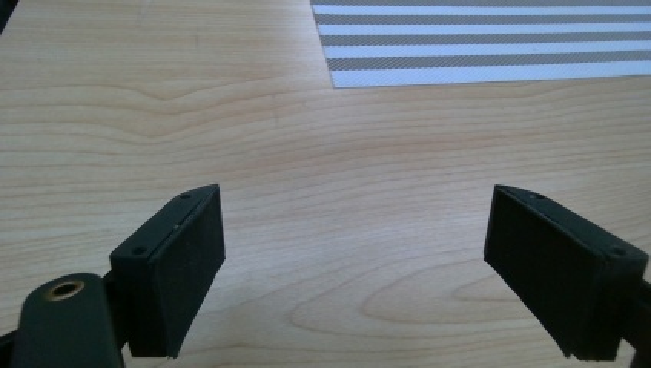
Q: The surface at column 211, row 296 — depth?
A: approximately 5.0 in
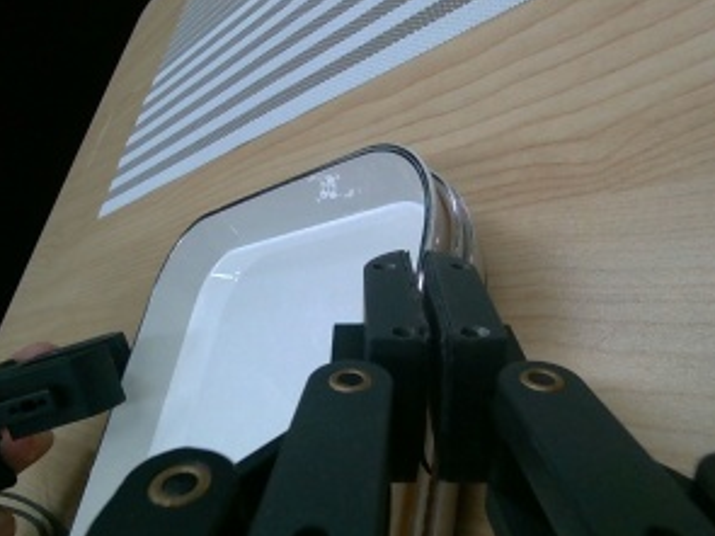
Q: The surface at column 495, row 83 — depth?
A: approximately 6.8 in
